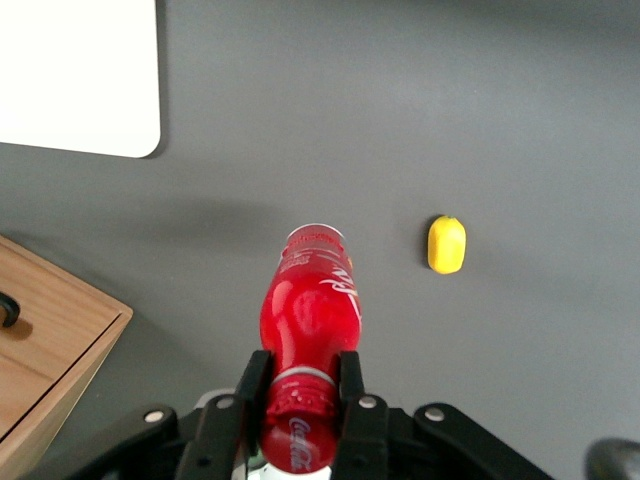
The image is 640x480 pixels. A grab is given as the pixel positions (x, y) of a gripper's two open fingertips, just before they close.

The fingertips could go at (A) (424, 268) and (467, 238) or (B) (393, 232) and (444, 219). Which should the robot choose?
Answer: A

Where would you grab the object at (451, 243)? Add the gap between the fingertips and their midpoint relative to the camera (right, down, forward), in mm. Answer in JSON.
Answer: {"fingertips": [[417, 247], [467, 237]], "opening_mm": 70, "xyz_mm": [163, 3, 532]}

